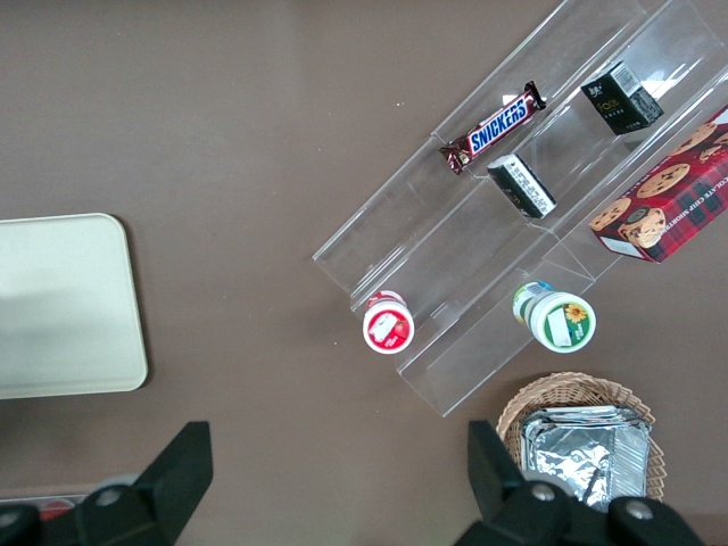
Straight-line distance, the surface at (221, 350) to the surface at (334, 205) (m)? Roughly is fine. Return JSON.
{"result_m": 0.27}

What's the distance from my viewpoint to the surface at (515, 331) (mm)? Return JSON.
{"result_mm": 560}

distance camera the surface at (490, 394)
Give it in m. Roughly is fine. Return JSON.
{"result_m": 0.66}

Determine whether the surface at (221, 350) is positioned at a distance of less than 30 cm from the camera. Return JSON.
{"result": false}

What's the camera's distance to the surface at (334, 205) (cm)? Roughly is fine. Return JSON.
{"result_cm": 61}

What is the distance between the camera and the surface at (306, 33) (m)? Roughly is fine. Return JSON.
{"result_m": 0.58}

